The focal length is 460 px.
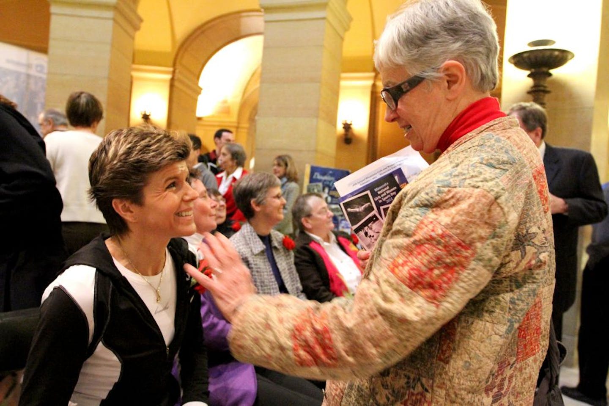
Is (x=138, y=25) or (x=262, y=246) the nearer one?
(x=262, y=246)

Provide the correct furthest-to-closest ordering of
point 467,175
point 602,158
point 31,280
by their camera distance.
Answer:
1. point 602,158
2. point 31,280
3. point 467,175

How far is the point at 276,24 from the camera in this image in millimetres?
6121

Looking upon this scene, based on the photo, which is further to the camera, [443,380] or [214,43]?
[214,43]

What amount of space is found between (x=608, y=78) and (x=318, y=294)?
12.3 ft

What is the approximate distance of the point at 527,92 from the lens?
4.46m

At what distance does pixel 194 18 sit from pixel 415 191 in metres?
11.9

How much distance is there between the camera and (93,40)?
668 cm

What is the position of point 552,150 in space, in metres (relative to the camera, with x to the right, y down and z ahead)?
(1.76, -0.37, 3.27)

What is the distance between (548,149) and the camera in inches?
129

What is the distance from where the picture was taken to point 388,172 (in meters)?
1.45

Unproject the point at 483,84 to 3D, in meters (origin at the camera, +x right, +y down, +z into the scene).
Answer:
(0.40, -0.26, 1.03)

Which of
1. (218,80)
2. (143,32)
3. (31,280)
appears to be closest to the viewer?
(31,280)

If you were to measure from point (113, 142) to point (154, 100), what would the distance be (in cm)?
1027

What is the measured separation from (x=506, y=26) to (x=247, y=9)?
8.25 m

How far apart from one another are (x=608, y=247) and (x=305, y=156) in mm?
3478

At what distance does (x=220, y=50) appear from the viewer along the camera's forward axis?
539 inches

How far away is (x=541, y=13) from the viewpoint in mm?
4418

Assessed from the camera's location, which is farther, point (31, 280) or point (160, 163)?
point (31, 280)

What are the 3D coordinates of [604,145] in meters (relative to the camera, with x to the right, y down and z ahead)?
(2.94, -0.56, 4.52)

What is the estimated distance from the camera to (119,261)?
5.22ft

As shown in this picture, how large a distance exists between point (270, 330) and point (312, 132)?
17.0ft

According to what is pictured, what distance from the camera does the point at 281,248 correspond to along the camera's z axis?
3.11 metres
